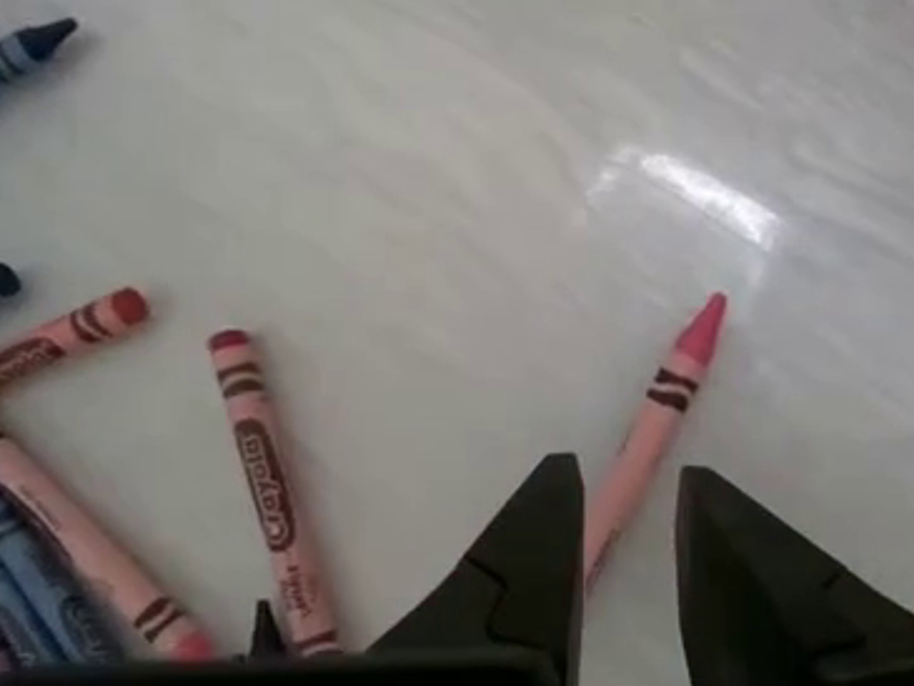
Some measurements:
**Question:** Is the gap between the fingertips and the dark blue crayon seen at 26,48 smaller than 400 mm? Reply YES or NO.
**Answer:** YES.

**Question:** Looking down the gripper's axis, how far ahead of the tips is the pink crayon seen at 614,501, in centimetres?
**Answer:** 4.9 cm.

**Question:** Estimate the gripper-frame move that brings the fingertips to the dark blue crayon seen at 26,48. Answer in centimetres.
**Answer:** Left: 13.8 cm, up: 5.9 cm, forward: 11.4 cm.

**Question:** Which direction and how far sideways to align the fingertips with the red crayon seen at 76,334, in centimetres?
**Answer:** Left: 12.0 cm.

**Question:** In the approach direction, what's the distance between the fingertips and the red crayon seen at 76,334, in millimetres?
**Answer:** 80 mm.

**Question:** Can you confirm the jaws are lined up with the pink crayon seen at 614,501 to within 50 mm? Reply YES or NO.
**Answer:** YES.

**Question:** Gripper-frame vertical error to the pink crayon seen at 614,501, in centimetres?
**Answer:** Down: 2.9 cm.

